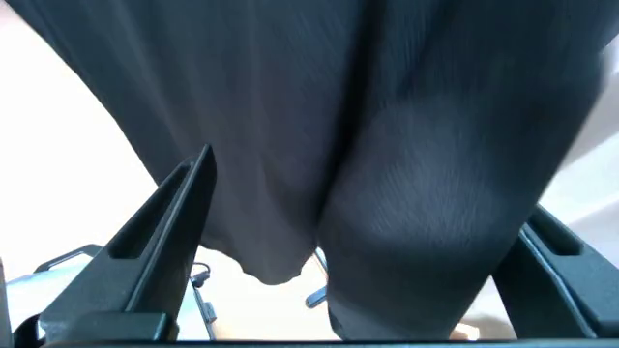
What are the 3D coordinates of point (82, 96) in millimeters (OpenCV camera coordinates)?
(-1043, -375, 1401)

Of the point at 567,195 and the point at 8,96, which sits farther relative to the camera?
the point at 8,96

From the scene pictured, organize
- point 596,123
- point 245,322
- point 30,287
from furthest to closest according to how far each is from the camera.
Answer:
point 245,322 > point 30,287 > point 596,123

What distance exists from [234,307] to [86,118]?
1057mm

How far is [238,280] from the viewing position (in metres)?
1.10

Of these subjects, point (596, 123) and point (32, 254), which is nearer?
point (596, 123)

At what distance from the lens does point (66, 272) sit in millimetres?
814

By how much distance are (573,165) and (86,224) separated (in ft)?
4.64

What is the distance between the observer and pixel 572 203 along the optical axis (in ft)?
1.87

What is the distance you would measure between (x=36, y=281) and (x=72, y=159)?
0.63 metres

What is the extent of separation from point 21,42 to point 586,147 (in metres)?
2.22

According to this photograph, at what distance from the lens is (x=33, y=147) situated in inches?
49.37

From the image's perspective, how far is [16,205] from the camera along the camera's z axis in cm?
113.9

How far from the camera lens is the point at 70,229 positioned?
111.5cm

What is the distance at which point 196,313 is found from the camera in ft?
2.66

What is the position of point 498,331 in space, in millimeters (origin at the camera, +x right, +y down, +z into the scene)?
(555, 451, 906)

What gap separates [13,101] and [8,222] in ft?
1.98

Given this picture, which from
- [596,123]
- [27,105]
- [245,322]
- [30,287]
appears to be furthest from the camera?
[27,105]

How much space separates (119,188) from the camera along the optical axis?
1.21 metres

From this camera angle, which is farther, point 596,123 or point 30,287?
point 30,287

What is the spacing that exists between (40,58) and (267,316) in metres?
1.63

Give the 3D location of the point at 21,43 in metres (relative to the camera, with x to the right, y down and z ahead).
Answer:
(-1.429, -0.665, 1.506)

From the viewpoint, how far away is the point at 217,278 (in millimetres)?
1089
